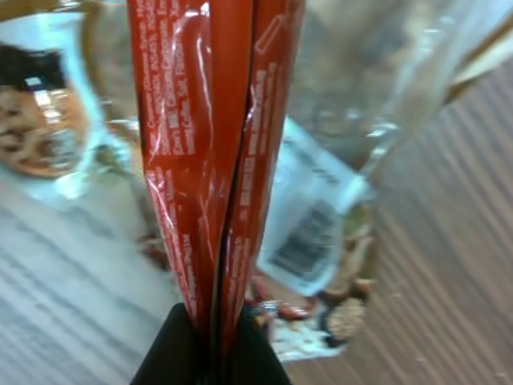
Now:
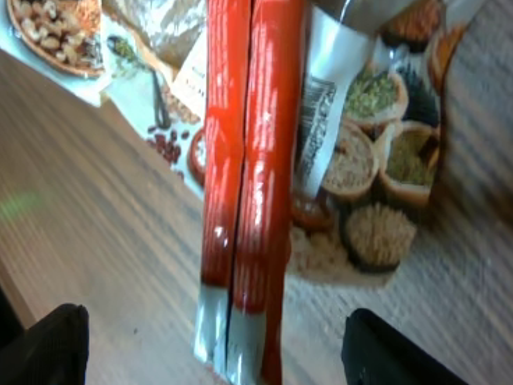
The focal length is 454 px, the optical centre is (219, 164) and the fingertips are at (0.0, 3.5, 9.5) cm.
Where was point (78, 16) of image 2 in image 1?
[36, 110]
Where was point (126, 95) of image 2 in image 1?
[110, 202]
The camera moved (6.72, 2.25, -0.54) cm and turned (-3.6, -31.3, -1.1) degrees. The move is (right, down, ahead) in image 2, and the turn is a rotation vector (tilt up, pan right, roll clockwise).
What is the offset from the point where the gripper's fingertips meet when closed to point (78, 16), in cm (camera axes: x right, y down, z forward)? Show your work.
Match in image 1: (36, 110)
Lens distortion: small
Corrected for the turn = (36, 110) rotated by (3.6, 31.3, 1.1) degrees = (295, 83)
Parallax in x = 295 - 78 = 217 px
Pixels from centre = 295 - 219 = 76 px
Depth = (focal length · move right - pixels from centre · move ahead) / parallax = (454 · 6.72 - 76 · (-0.54)) / 217 = (3050.88 - (-41.04)) / 217 = 3091.92 / 217 = 14.2 cm
Right of the camera = (x - centre x) · depth / focal length = (78 - 219) · 14.2 / 454 = -4.4 cm
Down from the camera = (y - centre y) · depth / focal length = (16 - 164) · 14.2 / 454 = -4.6 cm
Offset = (right, down, depth) - fingertips = (-4.4, -4.6, 14.2) - (0.0, 3.5, 9.5) = (-4.4, -8.1, 4.7) cm
Between the fingers? no
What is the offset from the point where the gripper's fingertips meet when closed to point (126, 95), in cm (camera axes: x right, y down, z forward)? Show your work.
Match in image 1: (110, 202)
Lens distortion: small
Corrected for the turn = (110, 202) rotated by (3.6, 31.3, 1.1) degrees = (364, 173)
Parallax in x = 364 - 126 = 238 px
Pixels from centre = 364 - 219 = 145 px
Depth = (focal length · move right - pixels from centre · move ahead) / parallax = (454 · 6.72 - 145 · (-0.54)) / 238 = (3050.88 - (-78.3)) / 238 = 3129.18 / 238 = 13.1 cm
Right of the camera = (x - centre x) · depth / focal length = (126 - 219) · 13.1 / 454 = -2.7 cm
Down from the camera = (y - centre y) · depth / focal length = (95 - 164) · 13.1 / 454 = -2.0 cm
Offset = (right, down, depth) - fingertips = (-2.7, -2.0, 13.1) - (0.0, 3.5, 9.5) = (-2.7, -5.5, 3.6) cm
Between the fingers? no
